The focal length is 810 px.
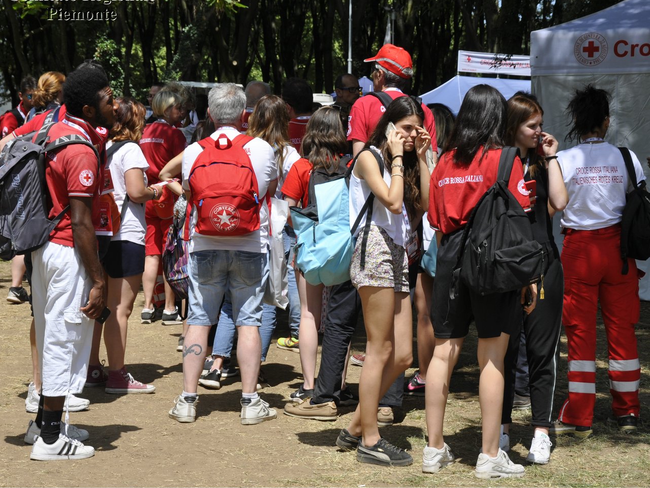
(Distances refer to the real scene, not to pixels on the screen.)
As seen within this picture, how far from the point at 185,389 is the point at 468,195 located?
232cm

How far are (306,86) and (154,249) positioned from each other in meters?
2.26

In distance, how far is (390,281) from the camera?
14.0 feet

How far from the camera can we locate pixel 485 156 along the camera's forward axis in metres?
4.07

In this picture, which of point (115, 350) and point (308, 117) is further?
point (308, 117)

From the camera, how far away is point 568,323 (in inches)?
196

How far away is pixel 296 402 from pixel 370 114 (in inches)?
80.5

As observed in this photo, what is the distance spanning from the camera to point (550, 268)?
4.54m

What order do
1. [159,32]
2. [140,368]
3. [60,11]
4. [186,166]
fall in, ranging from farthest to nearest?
[159,32] > [60,11] > [140,368] > [186,166]

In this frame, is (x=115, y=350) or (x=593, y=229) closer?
(x=593, y=229)

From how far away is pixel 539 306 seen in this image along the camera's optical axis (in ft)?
14.9

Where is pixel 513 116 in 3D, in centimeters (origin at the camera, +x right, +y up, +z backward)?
(105, 72, -450)

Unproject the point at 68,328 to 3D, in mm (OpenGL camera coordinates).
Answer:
(-1362, -449, -4345)

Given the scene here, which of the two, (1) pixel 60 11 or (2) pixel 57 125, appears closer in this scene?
(2) pixel 57 125

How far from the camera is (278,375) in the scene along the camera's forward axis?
21.6 ft

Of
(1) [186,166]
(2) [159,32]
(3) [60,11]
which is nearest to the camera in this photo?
(1) [186,166]

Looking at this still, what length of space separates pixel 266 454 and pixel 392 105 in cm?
209

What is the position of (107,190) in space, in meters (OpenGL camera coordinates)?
(-1.47, 0.36, -5.53)

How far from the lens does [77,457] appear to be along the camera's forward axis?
14.7 ft

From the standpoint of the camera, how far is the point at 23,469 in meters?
4.31

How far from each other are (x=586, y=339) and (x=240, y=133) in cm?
255

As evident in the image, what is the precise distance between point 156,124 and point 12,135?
4.04 feet

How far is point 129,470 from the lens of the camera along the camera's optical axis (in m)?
4.34
